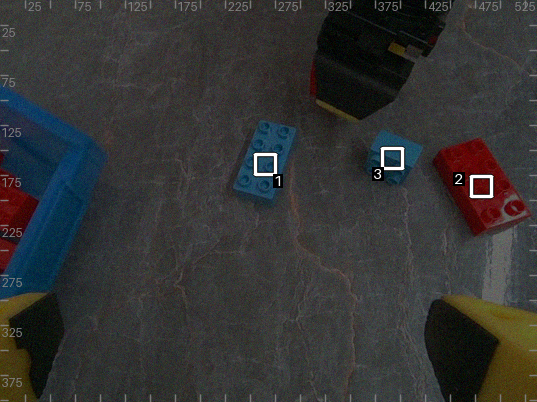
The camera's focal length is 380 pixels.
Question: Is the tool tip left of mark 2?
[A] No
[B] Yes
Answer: B

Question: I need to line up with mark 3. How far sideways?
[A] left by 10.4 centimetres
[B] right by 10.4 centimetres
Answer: B

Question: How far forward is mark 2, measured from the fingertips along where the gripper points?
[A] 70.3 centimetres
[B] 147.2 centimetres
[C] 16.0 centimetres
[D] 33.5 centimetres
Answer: C

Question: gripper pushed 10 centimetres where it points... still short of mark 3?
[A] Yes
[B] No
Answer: A

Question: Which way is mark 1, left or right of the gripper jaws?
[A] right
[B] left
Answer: A

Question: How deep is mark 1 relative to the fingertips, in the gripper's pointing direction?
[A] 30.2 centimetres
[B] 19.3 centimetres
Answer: B

